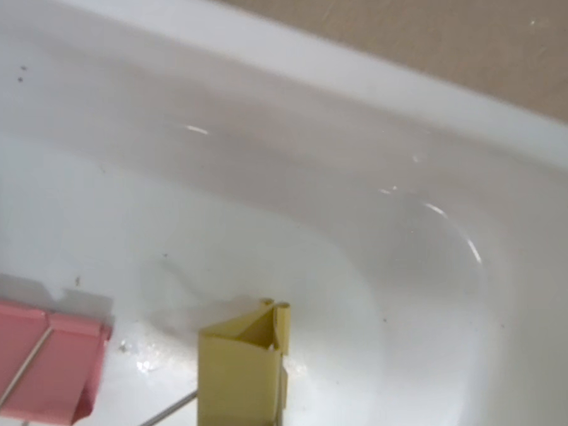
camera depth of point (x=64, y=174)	11.6 cm
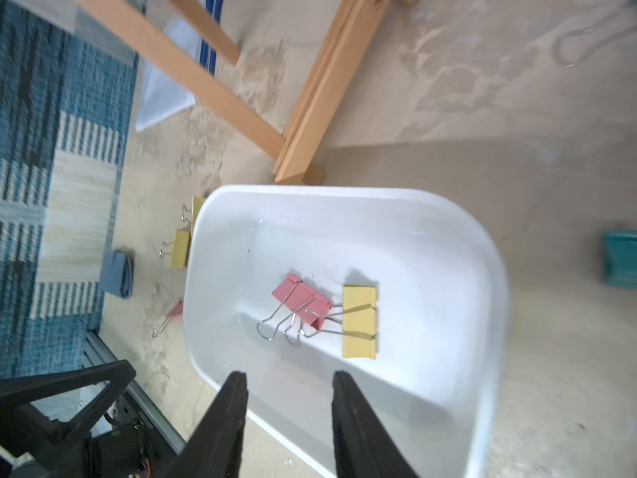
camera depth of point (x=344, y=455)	7.6 cm
